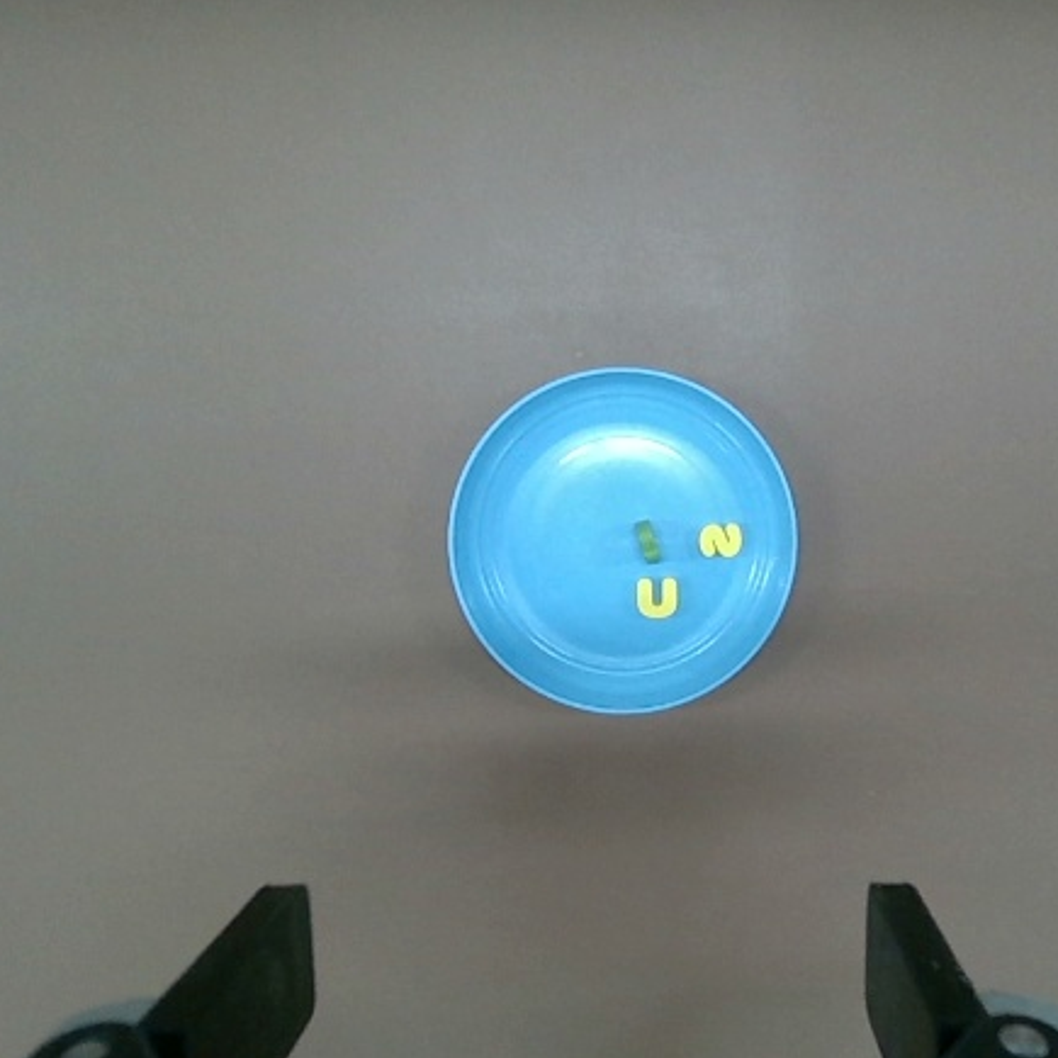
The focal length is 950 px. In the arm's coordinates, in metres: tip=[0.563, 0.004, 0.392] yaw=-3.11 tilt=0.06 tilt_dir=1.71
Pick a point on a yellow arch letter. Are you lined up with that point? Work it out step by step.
Yellow arch letter: at (653, 609)
Going straight down, the gripper lands at: (630, 558)
Offset right in the image ≈ 0.012 m
Offset up in the image ≈ -0.029 m
Image right, in the arm's axes = (cos(yaw), sin(yaw)) = (cos(-3.11), sin(-3.11)) = (-1.000, -0.032)
Image up, in the arm's axes = (-sin(yaw), cos(yaw)) = (0.032, -1.000)
Move = offset right × image right + offset up × image up = 0.012 × (-1.000, -0.032) + (-0.029) × (0.032, -1.000) = (-0.013, 0.029) m
Target = tip + move = (0.563, 0.004) + (-0.013, 0.029) = (0.550, 0.033) m
Distance to move = √((-0.013)² + 0.029²) = 0.032 m
Lined up (within 0.02 m)? 0.032 ≥ 0.02, so no
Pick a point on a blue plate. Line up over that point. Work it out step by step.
Blue plate: at (626, 511)
Going straight down, the gripper lands at: (630, 558)
Offset right in the image ≈ -0.002 m
Offset up in the image ≈ 0.027 m
Image right, in the arm's axes = (cos(yaw), sin(yaw)) = (cos(-3.11), sin(-3.11)) = (-1.000, -0.032)
Image up, in the arm's axes = (-sin(yaw), cos(yaw)) = (0.032, -1.000)
Move = offset right × image right + offset up × image up = -0.002 × (-1.000, -0.032) + 0.027 × (0.032, -1.000) = (0.003, -0.027) m
Target = tip + move = (0.563, 0.004) + (0.003, -0.027) = (0.566, -0.023) m
Distance to move = √(0.003² + (-0.027)²) = 0.027 m
Already lined up (within 0.02 m)? 0.027 ≥ 0.02, so no
